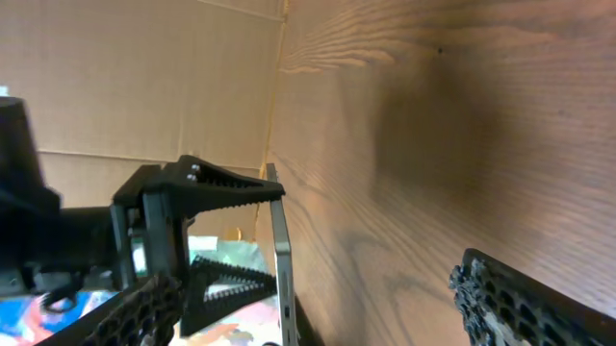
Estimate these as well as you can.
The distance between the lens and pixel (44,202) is 19.3 centimeters.
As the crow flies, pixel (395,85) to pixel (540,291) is 27.2 centimeters.
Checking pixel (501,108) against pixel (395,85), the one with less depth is pixel (501,108).
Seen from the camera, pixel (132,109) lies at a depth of 69.8 centimeters.
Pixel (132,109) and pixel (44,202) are 57.7 centimeters apart.
